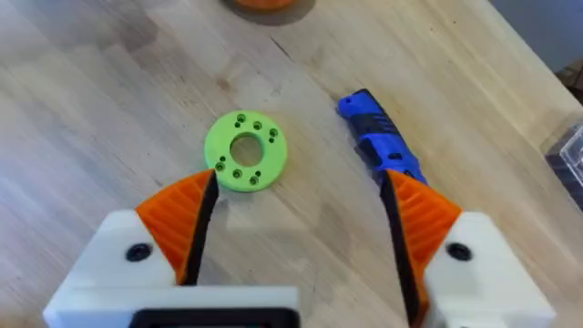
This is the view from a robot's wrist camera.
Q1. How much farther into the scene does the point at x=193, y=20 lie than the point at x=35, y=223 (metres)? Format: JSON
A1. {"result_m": 0.072}

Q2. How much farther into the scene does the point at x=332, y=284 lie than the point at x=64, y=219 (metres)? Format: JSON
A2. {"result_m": 0.061}

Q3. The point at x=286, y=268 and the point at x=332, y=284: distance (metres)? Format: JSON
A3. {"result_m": 0.057}

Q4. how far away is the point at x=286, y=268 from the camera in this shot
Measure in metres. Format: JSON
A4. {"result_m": 0.369}

